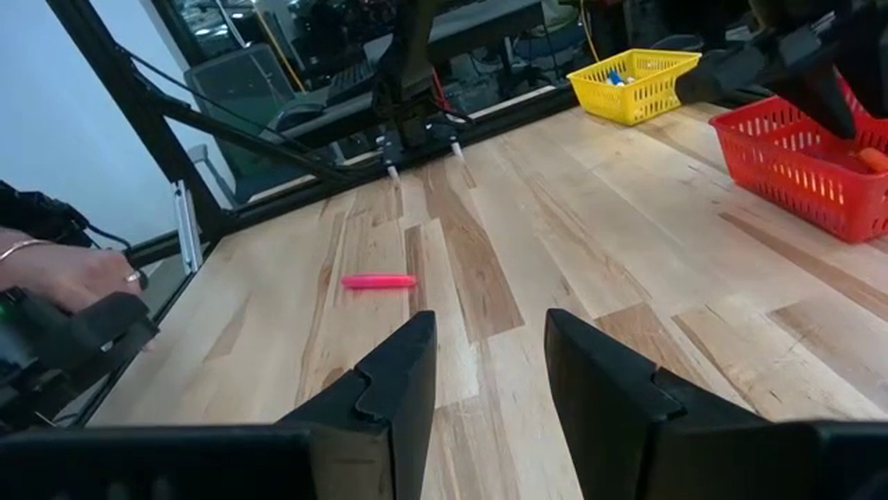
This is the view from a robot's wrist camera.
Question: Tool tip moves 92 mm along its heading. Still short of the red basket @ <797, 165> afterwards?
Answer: yes

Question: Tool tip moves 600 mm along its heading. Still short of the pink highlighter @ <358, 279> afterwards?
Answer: no

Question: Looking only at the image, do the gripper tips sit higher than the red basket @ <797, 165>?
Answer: no

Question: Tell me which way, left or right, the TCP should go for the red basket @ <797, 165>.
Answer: right

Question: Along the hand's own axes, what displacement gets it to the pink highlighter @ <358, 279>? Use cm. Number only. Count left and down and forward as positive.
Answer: (10.5, 13.2, 31.7)

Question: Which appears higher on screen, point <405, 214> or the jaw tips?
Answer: point <405, 214>

